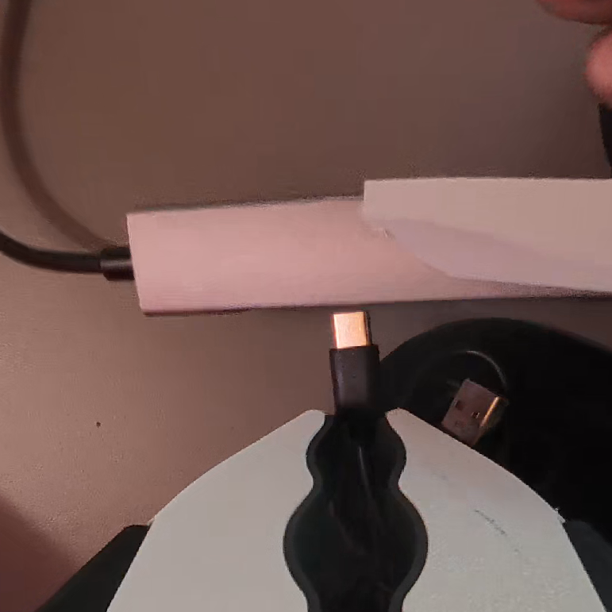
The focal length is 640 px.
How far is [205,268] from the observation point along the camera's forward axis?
14.0 centimetres

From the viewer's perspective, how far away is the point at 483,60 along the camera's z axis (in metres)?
0.18

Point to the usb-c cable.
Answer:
(352, 377)

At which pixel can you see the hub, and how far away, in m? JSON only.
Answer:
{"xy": [251, 261], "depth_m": 0.137}

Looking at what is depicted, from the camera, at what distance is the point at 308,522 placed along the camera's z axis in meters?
0.09

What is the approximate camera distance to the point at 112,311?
0.591 ft
